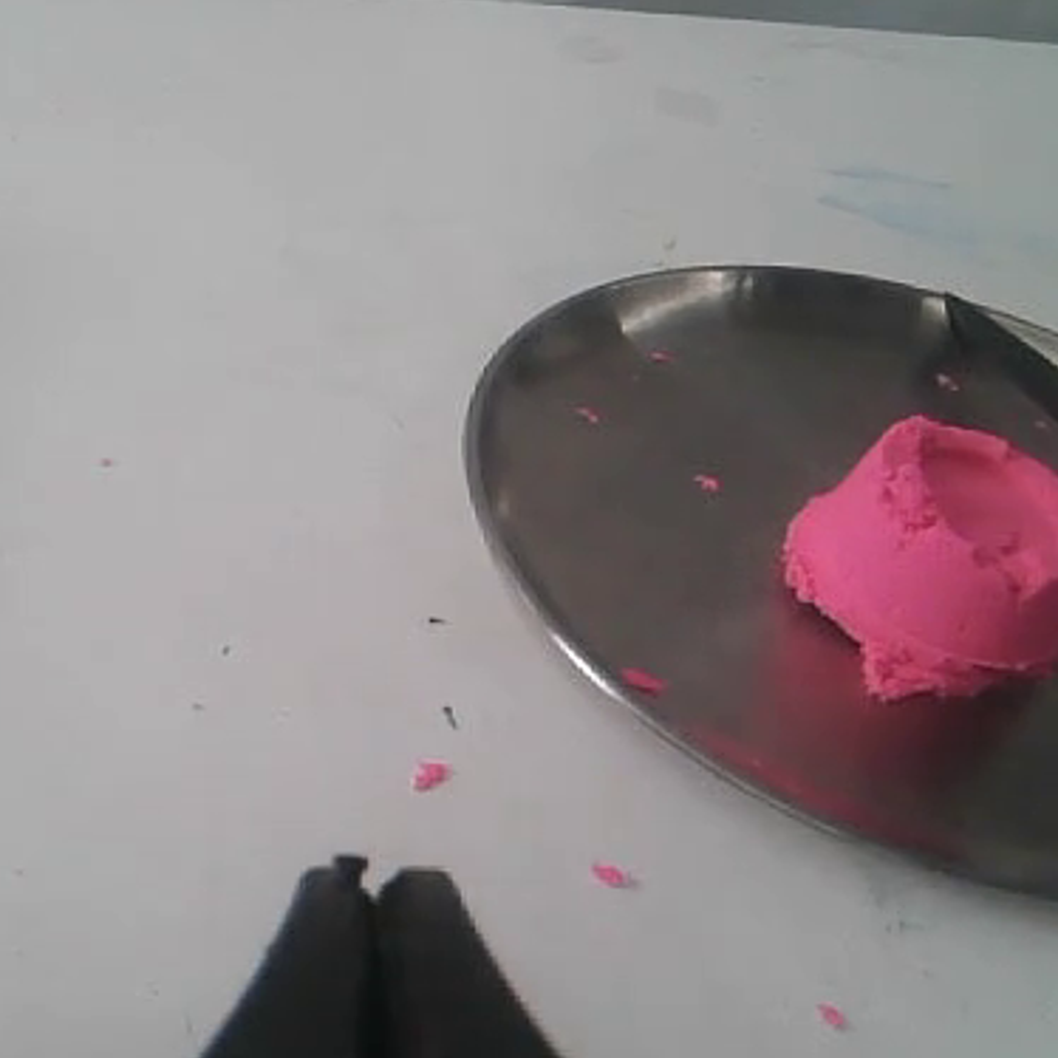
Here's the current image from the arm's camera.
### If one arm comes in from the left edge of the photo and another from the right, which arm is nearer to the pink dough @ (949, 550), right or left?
right

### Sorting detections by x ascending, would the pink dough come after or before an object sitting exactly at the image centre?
after

